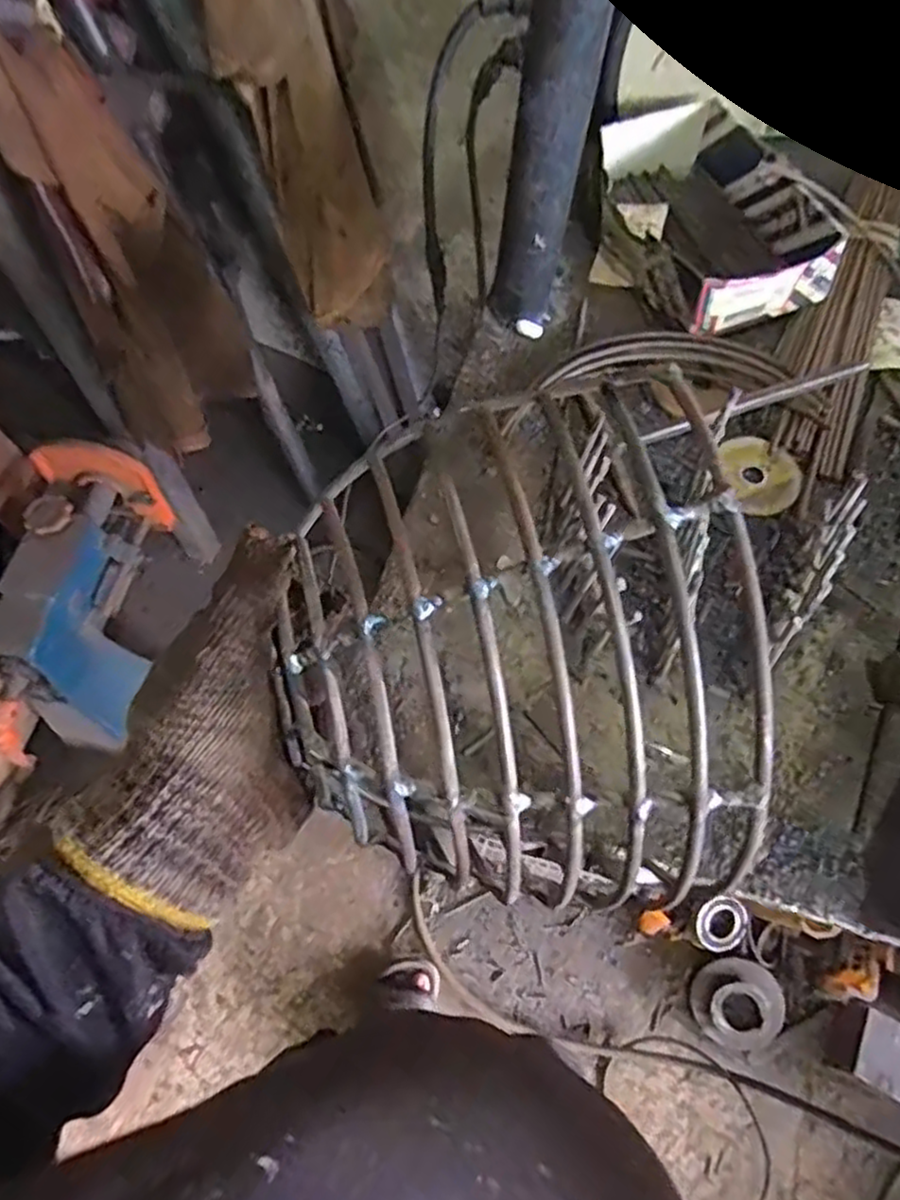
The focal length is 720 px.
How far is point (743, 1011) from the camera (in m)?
1.13
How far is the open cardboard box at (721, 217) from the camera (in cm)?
64.3
